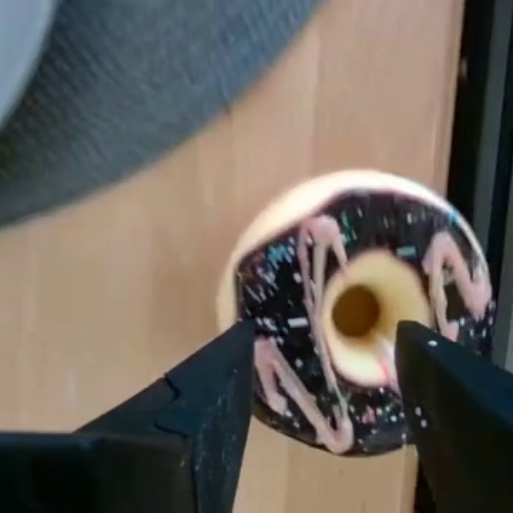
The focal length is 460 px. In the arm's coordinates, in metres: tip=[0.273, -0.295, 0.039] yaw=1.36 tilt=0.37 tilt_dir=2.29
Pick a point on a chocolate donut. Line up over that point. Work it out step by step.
Chocolate donut: at (358, 309)
Spot straight below the gripper: (305, 337)
Gap right in the picture: about 0.019 m
Gap up in the picture: about 0.004 m
Picture right, in the arm's axes = (cos(yaw), sin(yaw)) = (cos(1.36), sin(1.36)) = (0.209, 0.978)
Picture up, in the arm's axes = (-sin(yaw), cos(yaw)) = (-0.978, 0.209)
Move = gap right * picture right + gap up * picture up = 0.019 * (0.209, 0.978) + 0.004 * (-0.978, 0.209) = (0.000, 0.019) m
Target = tip + move = (0.273, -0.295) + (0.000, 0.019) = (0.273, -0.276) m
Length of the move = sqrt(0.000^2 + 0.019^2) = 0.019 m
Lined up before the move (within 0.02 m)? 0.019 < 0.02, so yes
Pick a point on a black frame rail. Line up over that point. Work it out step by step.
Black frame rail: at (493, 170)
Spot straight below the gripper: (305, 337)
Gap right in the picture: about 0.071 m
Gap up in the picture: about 0.047 m
Picture right, in the arm's axes = (cos(yaw), sin(yaw)) = (cos(1.36), sin(1.36)) = (0.209, 0.978)
Picture up, in the arm's axes = (-sin(yaw), cos(yaw)) = (-0.978, 0.209)
Move = gap right * picture right + gap up * picture up = 0.071 * (0.209, 0.978) + 0.047 * (-0.978, 0.209) = (-0.031, 0.079) m
Target = tip + move = (0.273, -0.295) + (-0.031, 0.079) = (0.242, -0.216) m
Length of the move = sqrt((-0.031)^2 + 0.079^2) = 0.085 m
Lined up before the move (within 0.02 m)? 0.085 >= 0.02, so no
